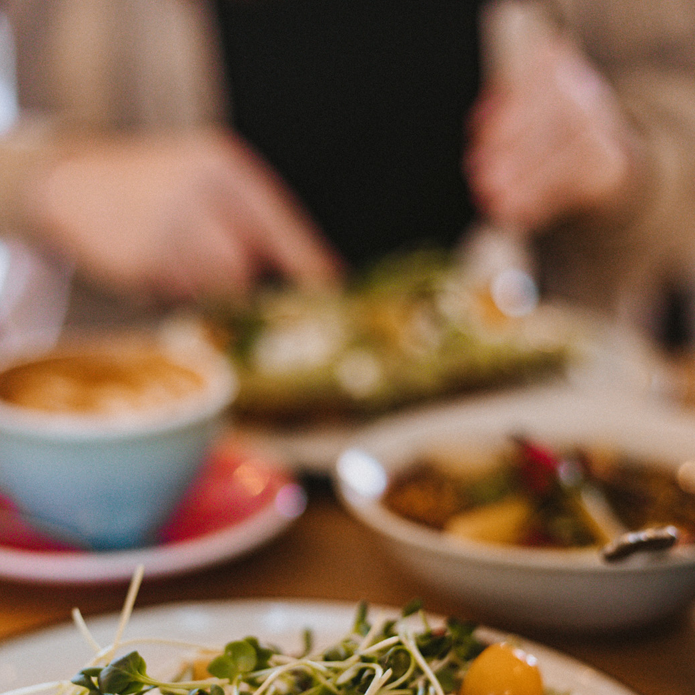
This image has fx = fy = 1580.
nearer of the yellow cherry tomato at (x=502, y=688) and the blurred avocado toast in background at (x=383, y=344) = the yellow cherry tomato
